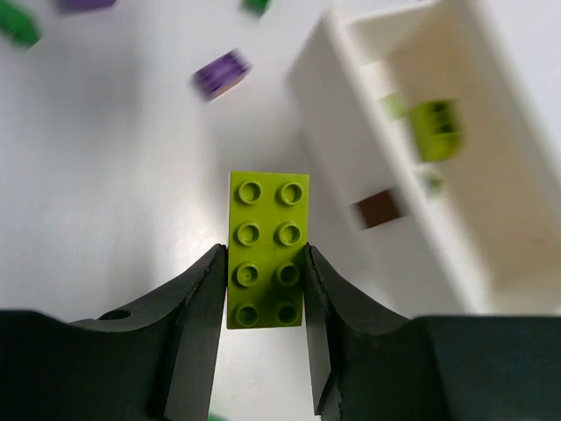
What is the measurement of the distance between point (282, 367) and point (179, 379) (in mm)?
330

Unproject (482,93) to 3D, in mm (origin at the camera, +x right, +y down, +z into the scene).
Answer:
(151, -91, 254)

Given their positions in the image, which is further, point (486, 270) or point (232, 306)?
point (486, 270)

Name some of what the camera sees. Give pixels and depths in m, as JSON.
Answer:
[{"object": "yellow-green brick", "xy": [267, 250], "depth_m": 0.134}]

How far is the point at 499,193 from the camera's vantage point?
0.281 metres

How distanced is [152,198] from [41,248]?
0.359ft

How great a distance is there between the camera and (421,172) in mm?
294

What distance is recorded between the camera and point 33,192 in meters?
0.323

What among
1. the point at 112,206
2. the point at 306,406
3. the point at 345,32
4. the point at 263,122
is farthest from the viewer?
the point at 263,122

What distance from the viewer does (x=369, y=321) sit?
0.072 metres

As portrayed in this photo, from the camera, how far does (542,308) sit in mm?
242

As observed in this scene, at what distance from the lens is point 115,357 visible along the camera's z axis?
4.9 centimetres

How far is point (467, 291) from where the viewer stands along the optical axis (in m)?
0.202

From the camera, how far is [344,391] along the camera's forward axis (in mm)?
66

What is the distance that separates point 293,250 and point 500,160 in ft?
0.724

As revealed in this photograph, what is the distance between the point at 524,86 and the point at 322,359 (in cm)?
23.9

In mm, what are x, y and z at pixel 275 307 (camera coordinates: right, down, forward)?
(-2, 36, 135)

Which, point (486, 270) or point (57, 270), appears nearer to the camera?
point (486, 270)
